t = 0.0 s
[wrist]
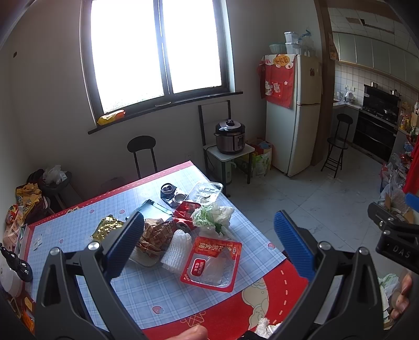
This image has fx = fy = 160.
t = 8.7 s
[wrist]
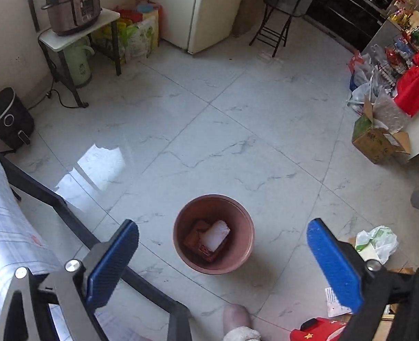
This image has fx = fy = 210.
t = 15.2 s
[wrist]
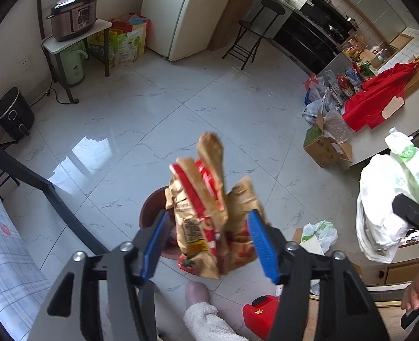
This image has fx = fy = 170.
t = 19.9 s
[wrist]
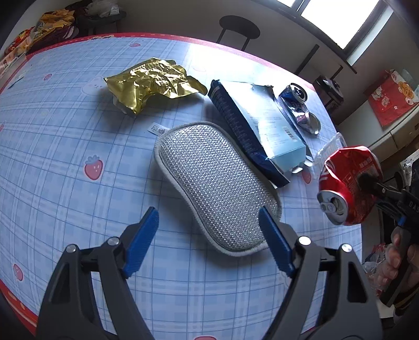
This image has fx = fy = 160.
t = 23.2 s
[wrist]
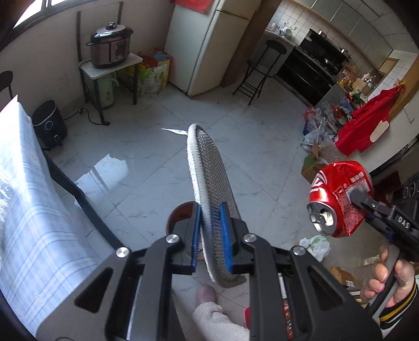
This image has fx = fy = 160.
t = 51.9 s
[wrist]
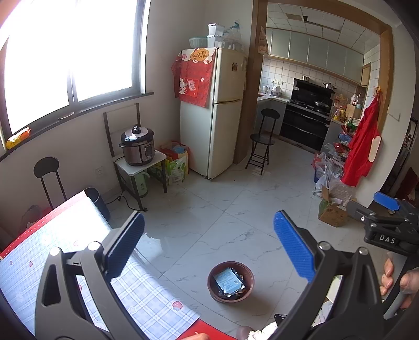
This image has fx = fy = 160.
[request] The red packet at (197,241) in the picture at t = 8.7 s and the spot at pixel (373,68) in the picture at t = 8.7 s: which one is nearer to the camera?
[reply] the red packet at (197,241) in the picture at t = 8.7 s
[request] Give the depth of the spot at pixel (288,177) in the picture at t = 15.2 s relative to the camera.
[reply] 1127 millimetres
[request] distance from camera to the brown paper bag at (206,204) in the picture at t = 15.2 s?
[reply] 118 millimetres
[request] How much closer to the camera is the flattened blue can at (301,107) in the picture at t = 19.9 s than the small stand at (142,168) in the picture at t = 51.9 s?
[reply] 896 millimetres
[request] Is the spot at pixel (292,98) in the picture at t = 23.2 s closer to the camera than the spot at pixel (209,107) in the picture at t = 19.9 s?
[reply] no
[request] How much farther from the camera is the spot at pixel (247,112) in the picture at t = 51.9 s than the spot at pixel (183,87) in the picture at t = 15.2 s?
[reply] 689 millimetres
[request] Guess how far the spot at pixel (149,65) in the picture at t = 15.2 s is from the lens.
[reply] 1072 millimetres
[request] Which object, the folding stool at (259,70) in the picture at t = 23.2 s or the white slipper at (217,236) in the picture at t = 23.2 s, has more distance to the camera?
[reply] the folding stool
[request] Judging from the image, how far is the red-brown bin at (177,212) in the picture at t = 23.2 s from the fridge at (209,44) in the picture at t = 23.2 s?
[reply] 1161 millimetres
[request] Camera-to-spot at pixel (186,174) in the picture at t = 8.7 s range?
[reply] 980 millimetres
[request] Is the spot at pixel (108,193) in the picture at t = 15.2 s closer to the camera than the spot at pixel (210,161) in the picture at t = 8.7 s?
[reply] yes
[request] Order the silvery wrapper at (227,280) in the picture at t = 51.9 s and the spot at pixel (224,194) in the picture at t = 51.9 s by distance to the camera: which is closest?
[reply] the silvery wrapper at (227,280) in the picture at t = 51.9 s
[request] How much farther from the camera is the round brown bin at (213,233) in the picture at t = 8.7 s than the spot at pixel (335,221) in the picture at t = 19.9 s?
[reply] 636 millimetres
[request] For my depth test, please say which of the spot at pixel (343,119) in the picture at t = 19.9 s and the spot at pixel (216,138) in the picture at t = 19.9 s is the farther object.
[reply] the spot at pixel (343,119) in the picture at t = 19.9 s
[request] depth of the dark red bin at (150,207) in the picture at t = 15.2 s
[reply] 571 millimetres
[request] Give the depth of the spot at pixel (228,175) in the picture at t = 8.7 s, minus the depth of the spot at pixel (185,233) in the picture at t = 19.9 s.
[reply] 865 millimetres
